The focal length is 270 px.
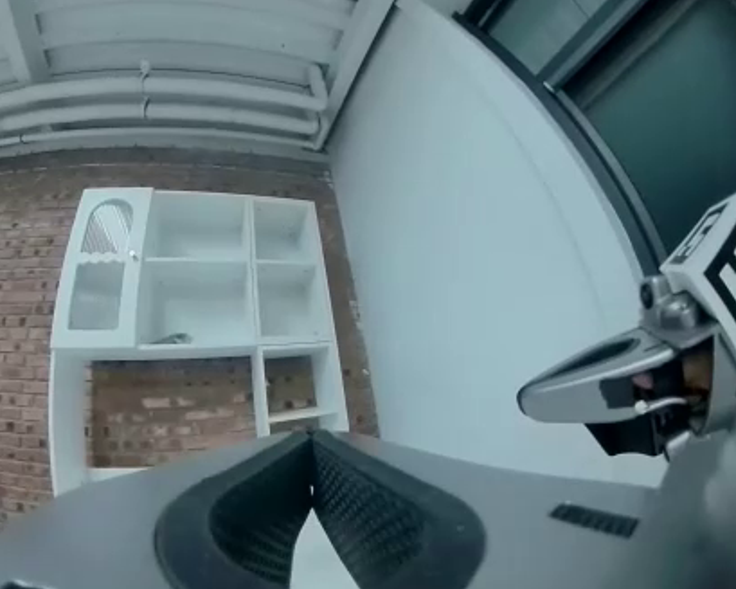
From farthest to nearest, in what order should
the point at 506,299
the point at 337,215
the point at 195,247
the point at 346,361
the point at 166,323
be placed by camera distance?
the point at 337,215 → the point at 346,361 → the point at 195,247 → the point at 166,323 → the point at 506,299

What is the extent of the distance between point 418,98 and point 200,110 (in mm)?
1111

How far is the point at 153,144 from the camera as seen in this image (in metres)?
1.218

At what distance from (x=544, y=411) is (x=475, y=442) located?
0.890m

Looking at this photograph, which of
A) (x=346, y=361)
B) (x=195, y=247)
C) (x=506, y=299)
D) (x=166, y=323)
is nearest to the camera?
(x=506, y=299)

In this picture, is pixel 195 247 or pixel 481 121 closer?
pixel 481 121

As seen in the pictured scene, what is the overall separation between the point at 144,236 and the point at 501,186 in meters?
1.231

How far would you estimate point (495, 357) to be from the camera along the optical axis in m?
0.847

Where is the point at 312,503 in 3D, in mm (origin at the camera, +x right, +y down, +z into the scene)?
(-19, 83, 89)

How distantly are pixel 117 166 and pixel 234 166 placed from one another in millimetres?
704

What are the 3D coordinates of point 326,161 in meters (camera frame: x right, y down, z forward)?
(-0.274, -0.973, 1.855)

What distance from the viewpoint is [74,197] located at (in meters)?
0.871

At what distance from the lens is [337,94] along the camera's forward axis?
1.483 metres

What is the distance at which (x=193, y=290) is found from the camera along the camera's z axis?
1.027 meters

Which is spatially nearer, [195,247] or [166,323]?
[166,323]

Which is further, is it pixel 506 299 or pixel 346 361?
pixel 346 361

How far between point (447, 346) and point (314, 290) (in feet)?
1.938

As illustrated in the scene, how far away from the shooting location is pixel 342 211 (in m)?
1.685

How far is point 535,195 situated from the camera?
2.388ft

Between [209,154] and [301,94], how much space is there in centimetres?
66.9

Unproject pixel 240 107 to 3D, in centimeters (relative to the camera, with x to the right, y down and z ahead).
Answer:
(-68.0, -109.1, 126.7)

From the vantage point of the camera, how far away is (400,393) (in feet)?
4.002

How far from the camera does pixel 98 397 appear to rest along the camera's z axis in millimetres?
712
